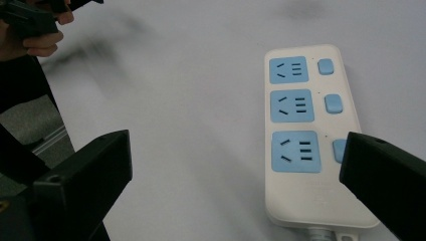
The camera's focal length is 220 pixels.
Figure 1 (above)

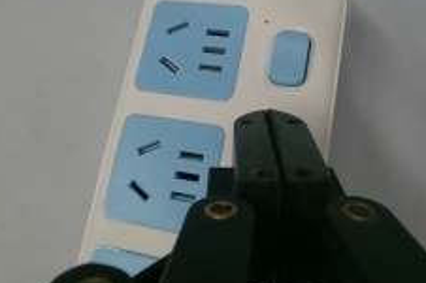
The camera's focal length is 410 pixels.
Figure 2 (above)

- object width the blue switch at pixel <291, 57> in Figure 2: 0.5 in.
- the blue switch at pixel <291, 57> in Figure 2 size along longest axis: 0.7 in.
